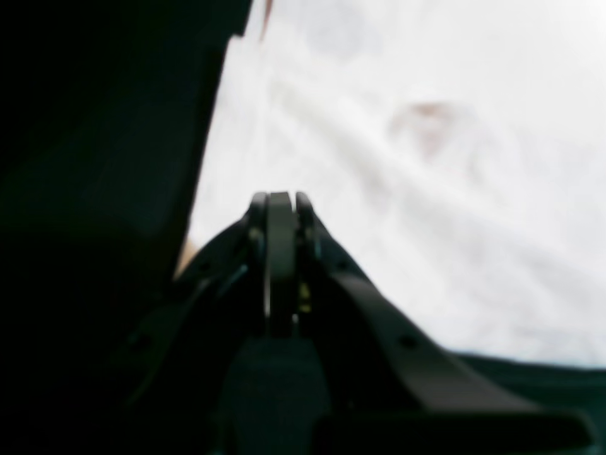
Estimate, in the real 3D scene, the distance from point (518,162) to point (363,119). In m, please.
0.100 meters.
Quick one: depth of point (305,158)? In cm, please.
19.2 centimeters.
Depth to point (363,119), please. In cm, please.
20.9 centimeters.
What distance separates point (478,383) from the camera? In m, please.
0.057 meters.
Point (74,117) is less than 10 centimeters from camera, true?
No.
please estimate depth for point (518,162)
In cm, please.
22.0 centimeters.
